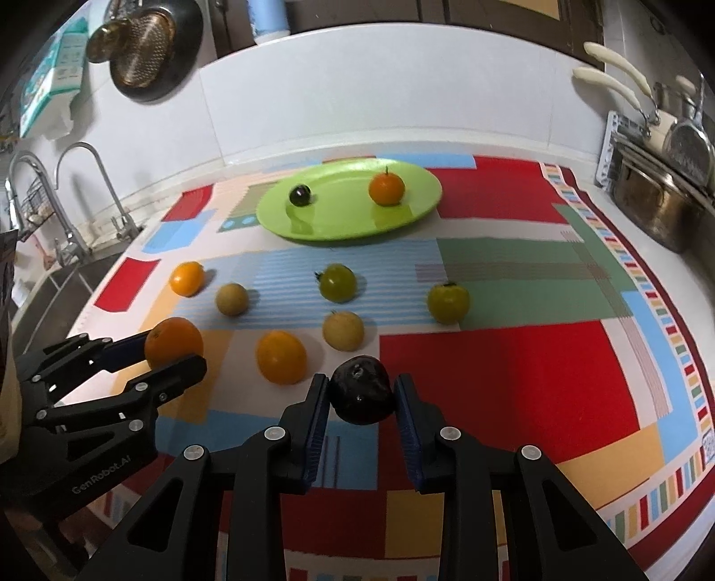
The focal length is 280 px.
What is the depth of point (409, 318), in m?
0.191
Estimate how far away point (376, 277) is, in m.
0.221
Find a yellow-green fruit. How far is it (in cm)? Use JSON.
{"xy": [343, 330], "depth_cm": 16.4}
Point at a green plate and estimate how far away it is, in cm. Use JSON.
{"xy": [341, 210], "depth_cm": 29.8}
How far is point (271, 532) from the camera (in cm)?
4.0
